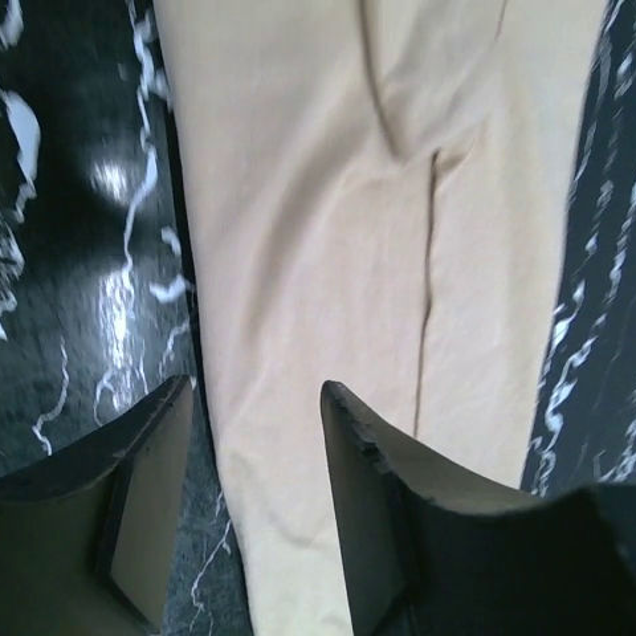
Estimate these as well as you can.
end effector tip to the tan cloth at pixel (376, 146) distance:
137 millimeters
